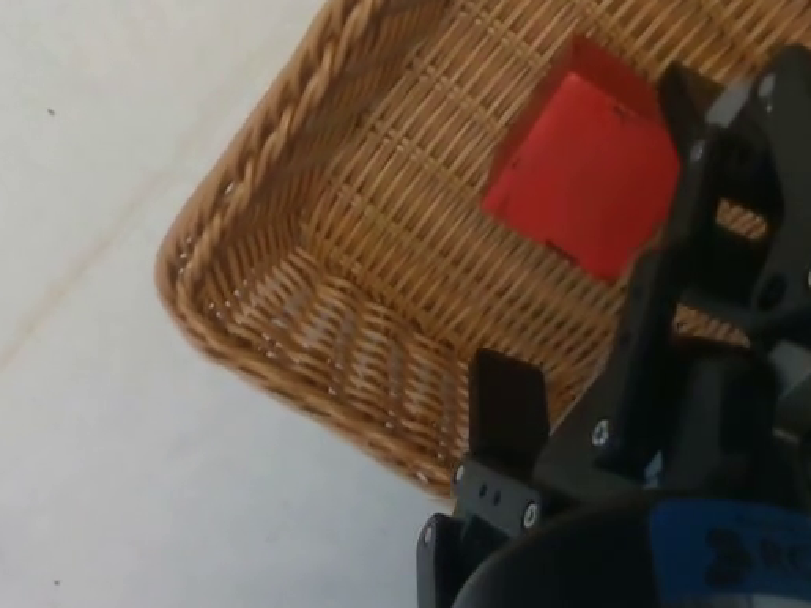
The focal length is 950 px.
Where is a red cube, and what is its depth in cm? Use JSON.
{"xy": [580, 175], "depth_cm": 29.0}
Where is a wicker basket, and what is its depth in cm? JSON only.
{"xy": [273, 268], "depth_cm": 35.9}
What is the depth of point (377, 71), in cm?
31.4
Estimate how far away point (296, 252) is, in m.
0.37
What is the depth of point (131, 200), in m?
0.39
